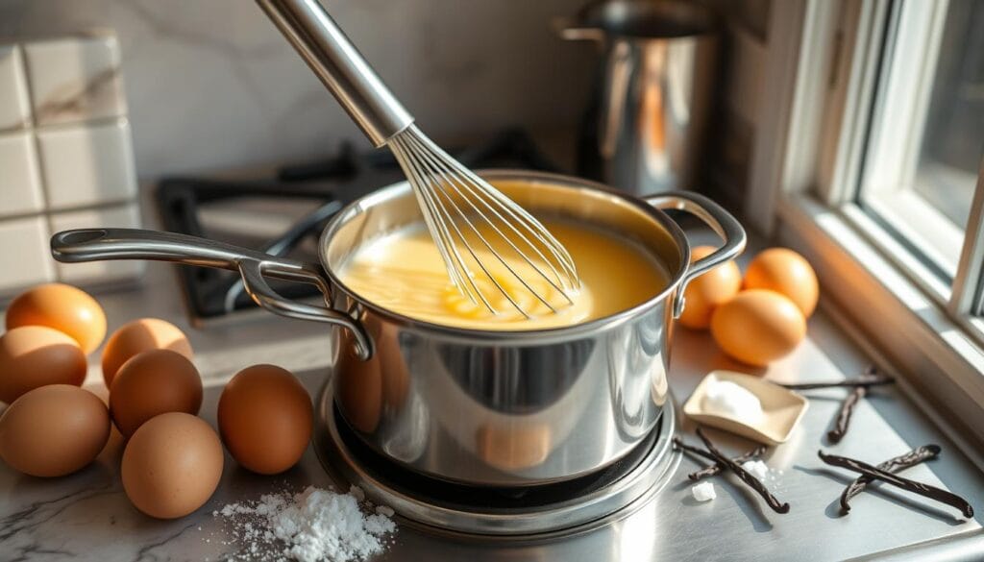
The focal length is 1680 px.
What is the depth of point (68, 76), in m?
0.996
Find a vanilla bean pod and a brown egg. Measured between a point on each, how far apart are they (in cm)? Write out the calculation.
Vanilla bean pod: pixel (899, 482), depth ≈ 88.1 cm
Brown egg: pixel (264, 418), depth ≈ 85.6 cm
Difference in the image plane ≈ 33.2 cm
Depth difference = 88.1 - 85.6 = 2.5 cm
Straight-line distance = sqrt(difference in the image plane^2 + depth difference^2) = sqrt(33.2^2 + 2.5^2) = 33.3 cm
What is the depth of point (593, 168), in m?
1.152
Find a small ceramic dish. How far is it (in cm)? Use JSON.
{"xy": [772, 408], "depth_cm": 94.6}
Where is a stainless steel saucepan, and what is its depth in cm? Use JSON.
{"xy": [475, 368], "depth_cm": 80.3}
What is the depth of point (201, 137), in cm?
120.2
